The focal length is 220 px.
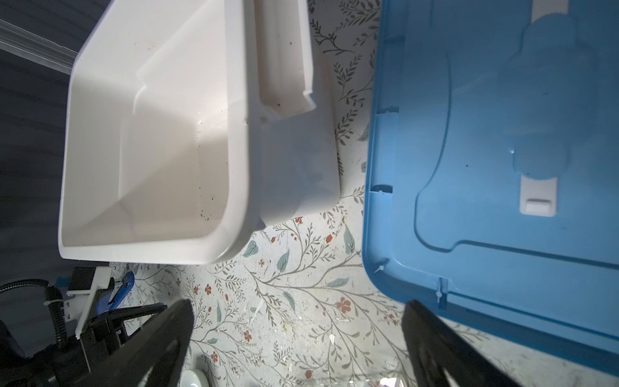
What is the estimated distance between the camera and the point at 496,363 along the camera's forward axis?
0.554ft

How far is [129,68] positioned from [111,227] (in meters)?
0.199

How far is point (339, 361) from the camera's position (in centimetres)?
23.6

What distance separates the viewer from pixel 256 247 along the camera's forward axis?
0.316 m

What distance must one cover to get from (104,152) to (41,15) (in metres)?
0.425

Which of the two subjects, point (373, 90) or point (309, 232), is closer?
point (373, 90)

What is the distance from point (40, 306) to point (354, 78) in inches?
34.32

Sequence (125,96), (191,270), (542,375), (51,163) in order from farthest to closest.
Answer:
(51,163) > (191,270) > (125,96) > (542,375)

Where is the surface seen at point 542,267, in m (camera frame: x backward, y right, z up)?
(-0.156, 0.175, -0.053)

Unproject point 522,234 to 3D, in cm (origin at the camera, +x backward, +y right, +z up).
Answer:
(-16.2, 16.8, -3.2)

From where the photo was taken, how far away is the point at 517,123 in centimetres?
16.8

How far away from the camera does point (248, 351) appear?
309 mm

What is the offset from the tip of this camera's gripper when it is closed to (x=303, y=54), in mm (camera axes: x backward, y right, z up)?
(-12, 4, 112)

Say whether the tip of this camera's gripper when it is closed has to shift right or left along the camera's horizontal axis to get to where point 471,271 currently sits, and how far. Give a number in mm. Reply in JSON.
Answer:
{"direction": "right", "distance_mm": 143}

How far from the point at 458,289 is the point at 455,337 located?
142 millimetres

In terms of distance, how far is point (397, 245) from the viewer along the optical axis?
209 millimetres

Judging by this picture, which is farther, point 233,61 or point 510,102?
point 510,102

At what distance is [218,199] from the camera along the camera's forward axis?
1.203 feet

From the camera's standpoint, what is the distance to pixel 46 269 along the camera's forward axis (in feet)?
1.826

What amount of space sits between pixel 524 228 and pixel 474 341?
0.094 metres

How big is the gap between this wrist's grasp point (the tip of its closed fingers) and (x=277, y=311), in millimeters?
219

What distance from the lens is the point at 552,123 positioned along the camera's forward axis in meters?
0.158

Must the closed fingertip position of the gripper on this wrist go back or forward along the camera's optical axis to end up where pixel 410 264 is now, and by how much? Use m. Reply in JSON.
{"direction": "forward", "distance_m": 0.107}

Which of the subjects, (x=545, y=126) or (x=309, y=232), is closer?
(x=545, y=126)

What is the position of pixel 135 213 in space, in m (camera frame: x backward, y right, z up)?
(-0.317, -0.236, -0.035)

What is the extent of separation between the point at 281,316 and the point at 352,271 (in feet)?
0.383

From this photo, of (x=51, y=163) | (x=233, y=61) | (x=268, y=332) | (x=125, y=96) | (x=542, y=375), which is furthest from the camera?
(x=51, y=163)
